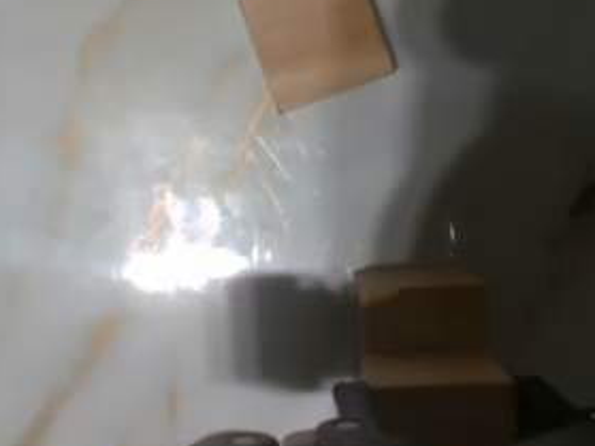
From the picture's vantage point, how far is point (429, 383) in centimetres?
19.2

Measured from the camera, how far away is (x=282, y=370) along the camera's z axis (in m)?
0.27

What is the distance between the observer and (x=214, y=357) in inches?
10.48

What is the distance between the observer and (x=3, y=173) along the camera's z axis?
0.26 metres

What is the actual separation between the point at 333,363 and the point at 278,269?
0.03 metres

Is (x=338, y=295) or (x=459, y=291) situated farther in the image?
(x=338, y=295)

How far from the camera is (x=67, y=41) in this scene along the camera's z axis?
0.26 meters

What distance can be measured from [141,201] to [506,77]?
0.10 m

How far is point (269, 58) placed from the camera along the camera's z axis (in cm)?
22.9

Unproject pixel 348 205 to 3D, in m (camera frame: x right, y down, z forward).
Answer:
(0.014, -0.005, 0.262)

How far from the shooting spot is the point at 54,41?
10.13 inches

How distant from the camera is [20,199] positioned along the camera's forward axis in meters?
0.26

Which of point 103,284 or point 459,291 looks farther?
point 103,284

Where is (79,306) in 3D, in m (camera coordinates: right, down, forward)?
(-0.060, 0.023, 0.264)

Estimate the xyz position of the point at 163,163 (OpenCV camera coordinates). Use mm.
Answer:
(-37, -16, 261)

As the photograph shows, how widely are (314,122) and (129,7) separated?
2.32 inches

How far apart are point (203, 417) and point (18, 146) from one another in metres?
0.09

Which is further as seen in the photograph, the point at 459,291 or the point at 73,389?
the point at 73,389

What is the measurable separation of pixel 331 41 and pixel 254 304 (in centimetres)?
7.7

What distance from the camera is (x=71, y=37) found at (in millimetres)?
257

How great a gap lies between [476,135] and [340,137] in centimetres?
3.7
